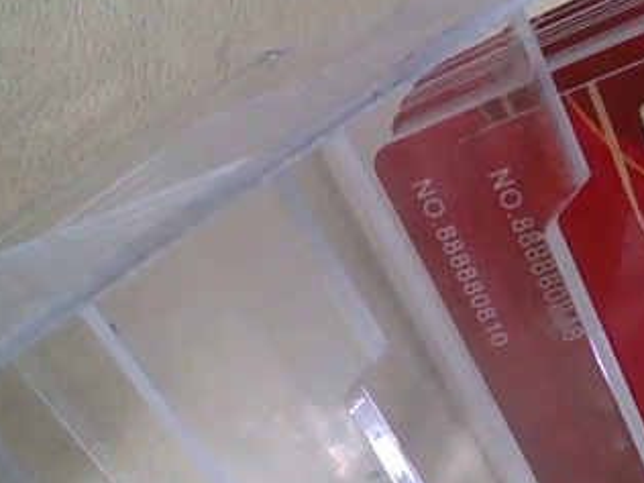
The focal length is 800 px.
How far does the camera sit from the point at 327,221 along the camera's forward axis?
140 mm

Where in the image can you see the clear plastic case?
(166,369)

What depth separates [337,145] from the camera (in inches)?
5.64

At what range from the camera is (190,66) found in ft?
0.42

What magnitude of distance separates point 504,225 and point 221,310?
0.156 feet

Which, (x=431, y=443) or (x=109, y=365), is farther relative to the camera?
(x=431, y=443)

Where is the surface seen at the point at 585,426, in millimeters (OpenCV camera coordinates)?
(40, 28, 115)

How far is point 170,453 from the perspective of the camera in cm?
12.0

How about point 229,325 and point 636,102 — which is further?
point 229,325

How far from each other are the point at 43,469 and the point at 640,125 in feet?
0.29

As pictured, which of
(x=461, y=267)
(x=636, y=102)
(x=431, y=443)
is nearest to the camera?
(x=636, y=102)

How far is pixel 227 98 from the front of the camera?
126mm

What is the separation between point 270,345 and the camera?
132 millimetres

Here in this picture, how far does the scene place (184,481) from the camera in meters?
0.12

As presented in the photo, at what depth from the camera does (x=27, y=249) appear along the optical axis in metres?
0.11

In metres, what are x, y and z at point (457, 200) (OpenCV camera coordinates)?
(0.019, -0.005, 0.108)
